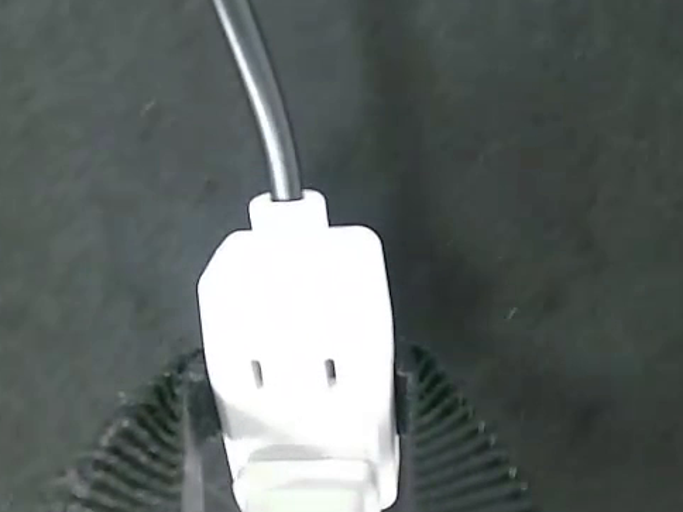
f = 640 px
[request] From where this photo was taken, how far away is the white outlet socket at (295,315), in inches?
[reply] About 4.1 inches.
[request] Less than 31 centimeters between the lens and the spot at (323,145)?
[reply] yep
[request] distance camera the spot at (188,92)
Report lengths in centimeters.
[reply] Maybe 12.5 centimeters.
